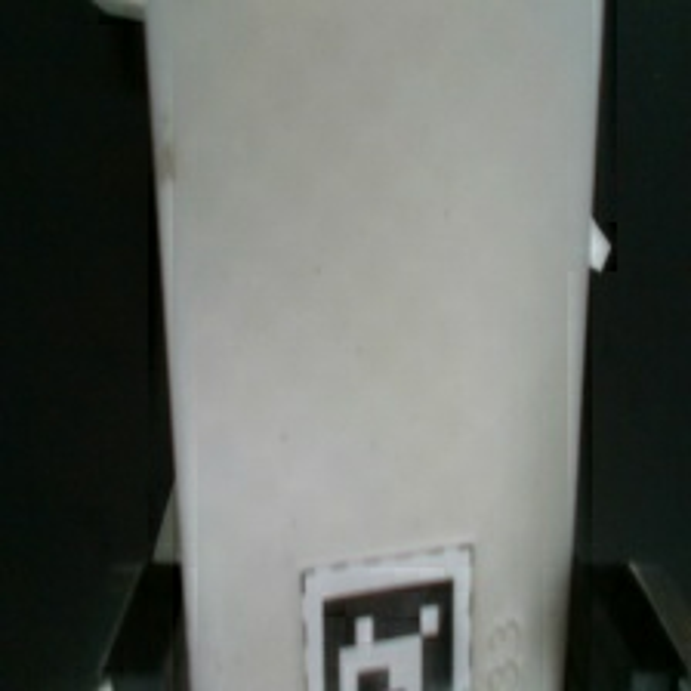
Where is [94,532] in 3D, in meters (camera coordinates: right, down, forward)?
(-0.126, 0.053, 0.240)

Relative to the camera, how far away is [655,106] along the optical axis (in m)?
0.245

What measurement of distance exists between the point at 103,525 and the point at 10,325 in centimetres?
6.7

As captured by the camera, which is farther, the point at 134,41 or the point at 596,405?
the point at 596,405

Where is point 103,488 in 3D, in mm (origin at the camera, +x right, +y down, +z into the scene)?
(-120, 41, 238)

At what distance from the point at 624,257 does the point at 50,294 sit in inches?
11.06

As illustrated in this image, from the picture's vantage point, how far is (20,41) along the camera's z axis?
0.214m

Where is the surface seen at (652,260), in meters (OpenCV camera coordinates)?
(0.156, -0.023, 0.253)

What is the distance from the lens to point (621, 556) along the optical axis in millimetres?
268

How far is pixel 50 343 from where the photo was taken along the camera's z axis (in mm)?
229

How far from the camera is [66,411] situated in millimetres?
233

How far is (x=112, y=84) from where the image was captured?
220 mm

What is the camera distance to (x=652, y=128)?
9.69 inches

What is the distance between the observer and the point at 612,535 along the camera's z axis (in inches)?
10.49

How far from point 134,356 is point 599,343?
0.768 feet

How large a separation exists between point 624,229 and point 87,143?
261 mm

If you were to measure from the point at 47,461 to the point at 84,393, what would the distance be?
26mm

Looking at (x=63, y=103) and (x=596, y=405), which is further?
(x=596, y=405)

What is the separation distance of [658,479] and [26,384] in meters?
0.323

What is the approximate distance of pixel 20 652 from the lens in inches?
9.55
